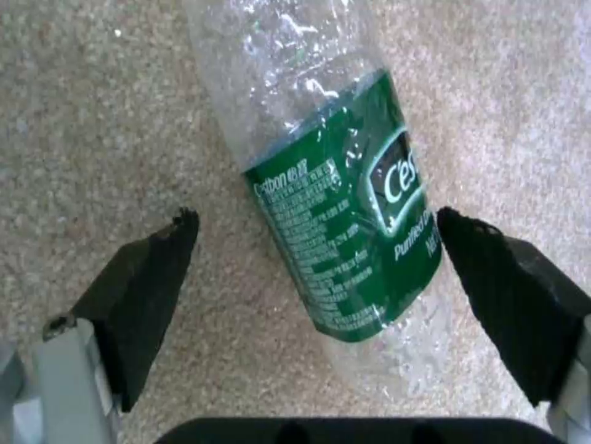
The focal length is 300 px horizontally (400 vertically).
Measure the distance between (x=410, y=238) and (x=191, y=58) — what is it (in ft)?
0.330

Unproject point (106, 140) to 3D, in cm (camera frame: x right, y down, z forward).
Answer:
(-7.2, -2.3, 11.3)

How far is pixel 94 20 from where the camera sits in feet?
0.354

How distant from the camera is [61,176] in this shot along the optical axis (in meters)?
0.108

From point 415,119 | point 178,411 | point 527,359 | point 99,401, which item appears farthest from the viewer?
point 415,119

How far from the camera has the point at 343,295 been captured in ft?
0.328

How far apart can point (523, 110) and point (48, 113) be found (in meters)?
0.296

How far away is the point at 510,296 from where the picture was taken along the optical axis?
0.092m

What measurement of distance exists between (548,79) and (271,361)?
10.97 inches

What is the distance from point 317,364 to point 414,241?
0.295 ft

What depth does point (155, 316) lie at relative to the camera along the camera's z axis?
0.292 ft

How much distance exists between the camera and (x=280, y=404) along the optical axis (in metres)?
0.159

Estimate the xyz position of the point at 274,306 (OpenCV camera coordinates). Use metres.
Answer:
(-0.011, 0.031, 0.151)

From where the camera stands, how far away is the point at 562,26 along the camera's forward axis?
9.79 inches

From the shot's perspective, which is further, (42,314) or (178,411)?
(178,411)

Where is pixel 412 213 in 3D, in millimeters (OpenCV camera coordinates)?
(38, -2, 99)

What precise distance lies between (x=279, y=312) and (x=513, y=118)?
0.213 meters

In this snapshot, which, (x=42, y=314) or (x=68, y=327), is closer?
(x=68, y=327)

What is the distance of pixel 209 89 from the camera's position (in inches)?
4.93

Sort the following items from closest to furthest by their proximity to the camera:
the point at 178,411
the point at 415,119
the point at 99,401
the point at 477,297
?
1. the point at 99,401
2. the point at 477,297
3. the point at 178,411
4. the point at 415,119

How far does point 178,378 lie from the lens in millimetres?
133

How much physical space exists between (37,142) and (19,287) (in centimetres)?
3.9

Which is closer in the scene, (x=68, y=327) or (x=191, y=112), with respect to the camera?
(x=68, y=327)
